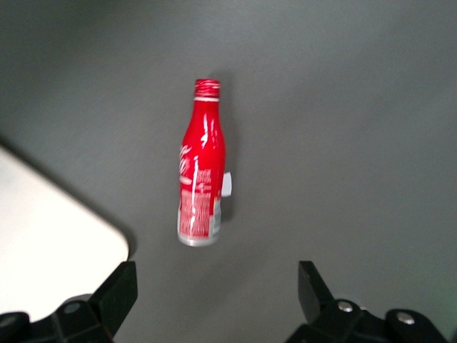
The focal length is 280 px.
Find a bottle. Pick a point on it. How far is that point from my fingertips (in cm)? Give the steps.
Where the fingertips would meet: pixel (214, 266), depth ≈ 15.5 cm
Bottle: pixel (201, 187), depth ≈ 29.8 cm
Ahead = object depth - fingertip depth = 29.8 - 15.5 = 14.3 cm
Right of the fingertips ≈ -2.3 cm
Down from the fingertips ≈ -3.6 cm
Straight-line distance = sqrt(ahead^2 + right^2 + down^2) = sqrt(14.3^2 + (-2.3)^2 + (-3.6)^2) = 14.9 cm
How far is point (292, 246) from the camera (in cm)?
38.5
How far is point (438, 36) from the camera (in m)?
0.328
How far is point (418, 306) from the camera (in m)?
0.427
